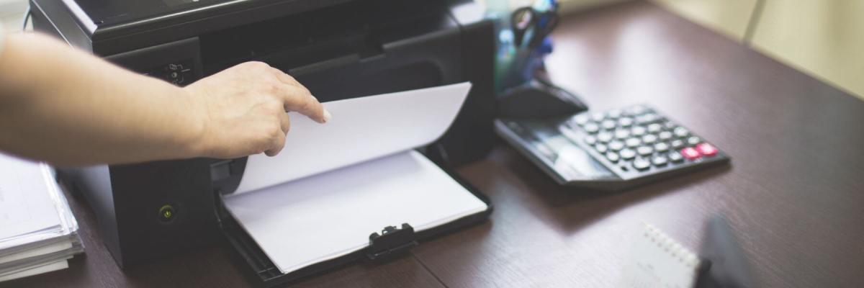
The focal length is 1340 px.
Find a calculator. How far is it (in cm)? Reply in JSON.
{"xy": [609, 146], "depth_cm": 127.6}
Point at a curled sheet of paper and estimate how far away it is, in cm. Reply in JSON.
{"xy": [357, 134], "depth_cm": 116.0}
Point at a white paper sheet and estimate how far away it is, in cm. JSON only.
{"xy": [349, 207], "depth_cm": 117.3}
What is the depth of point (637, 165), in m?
1.255
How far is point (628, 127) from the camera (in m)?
1.310
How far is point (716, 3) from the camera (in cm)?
172.6
